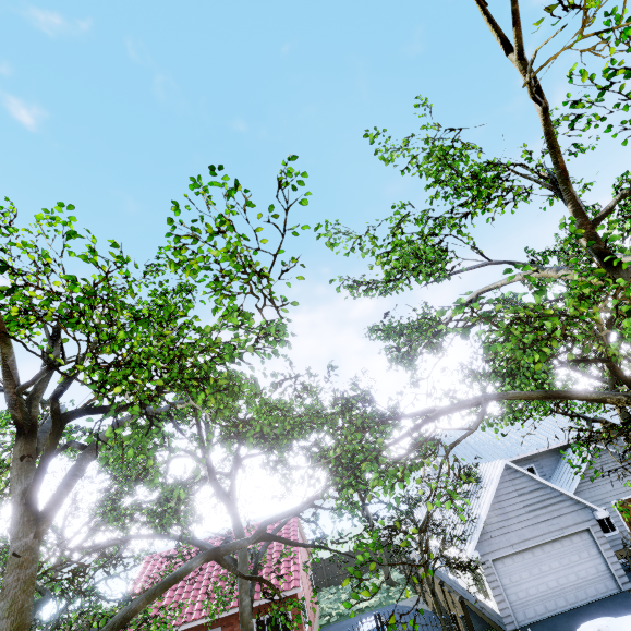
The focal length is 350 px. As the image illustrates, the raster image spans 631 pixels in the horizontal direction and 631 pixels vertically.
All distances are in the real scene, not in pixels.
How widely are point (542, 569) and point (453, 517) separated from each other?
4956 millimetres

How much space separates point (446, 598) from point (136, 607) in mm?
16225

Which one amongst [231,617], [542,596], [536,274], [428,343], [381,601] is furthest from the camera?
[381,601]

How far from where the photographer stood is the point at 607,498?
69.5 feet

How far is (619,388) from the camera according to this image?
7.36m

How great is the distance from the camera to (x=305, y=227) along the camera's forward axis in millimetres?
5412

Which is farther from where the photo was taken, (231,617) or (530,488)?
(231,617)

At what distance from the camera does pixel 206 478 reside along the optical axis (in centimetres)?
1644

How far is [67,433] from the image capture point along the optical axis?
44.2 ft

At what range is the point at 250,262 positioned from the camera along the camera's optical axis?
5.70 metres

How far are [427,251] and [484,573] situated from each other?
16.4 metres

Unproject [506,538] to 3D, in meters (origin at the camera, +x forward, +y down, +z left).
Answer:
(16.43, 10.47, -8.98)

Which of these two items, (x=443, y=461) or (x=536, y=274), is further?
(x=536, y=274)

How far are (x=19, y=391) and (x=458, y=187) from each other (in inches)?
412

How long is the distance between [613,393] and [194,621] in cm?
2189

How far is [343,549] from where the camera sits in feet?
181

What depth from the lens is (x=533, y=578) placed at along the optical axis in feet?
51.9

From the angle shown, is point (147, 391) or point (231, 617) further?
point (231, 617)

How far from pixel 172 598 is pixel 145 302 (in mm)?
23275

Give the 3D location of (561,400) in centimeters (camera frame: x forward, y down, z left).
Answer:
(713, 174, -509)

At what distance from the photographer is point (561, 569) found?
15.9 metres

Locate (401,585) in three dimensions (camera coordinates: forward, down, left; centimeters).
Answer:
(2665, 2039, -654)

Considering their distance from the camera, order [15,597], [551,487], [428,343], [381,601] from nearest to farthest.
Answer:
1. [15,597]
2. [428,343]
3. [551,487]
4. [381,601]
